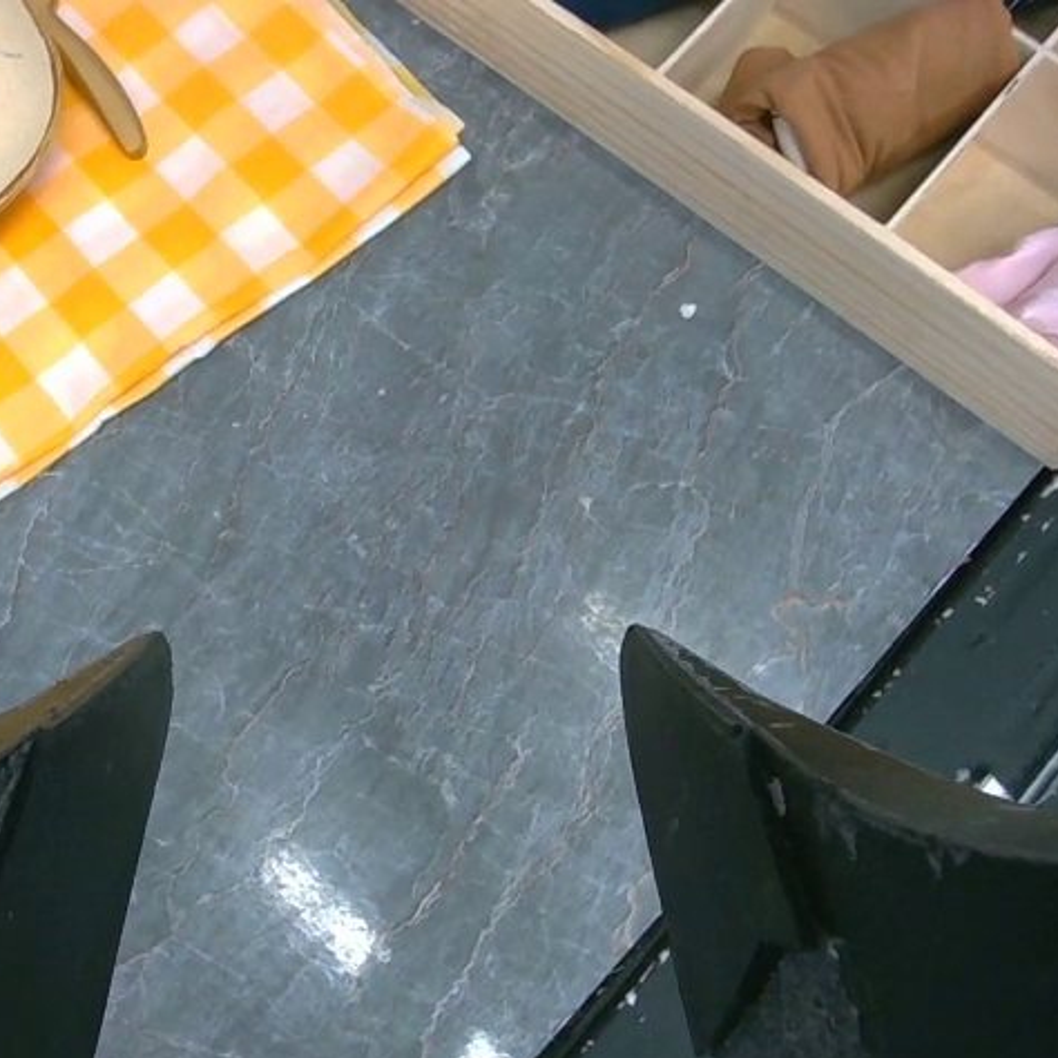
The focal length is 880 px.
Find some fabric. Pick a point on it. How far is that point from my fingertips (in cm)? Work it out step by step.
Where the fingertips would meet: pixel (395, 648), depth ≈ 14.9 cm
Fabric: pixel (896, 88), depth ≈ 33.5 cm
Ahead = object depth - fingertip depth = 33.5 - 14.9 = 18.6 cm
Right of the fingertips ≈ 19.2 cm
Down from the fingertips ≈ -19.3 cm
Straight-line distance = √(ahead² + right² + down²) = √(18.6² + 19.2² + (-19.3)²) = 33.0 cm
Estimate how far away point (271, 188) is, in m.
0.386
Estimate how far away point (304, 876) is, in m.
0.325
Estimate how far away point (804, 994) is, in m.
0.080
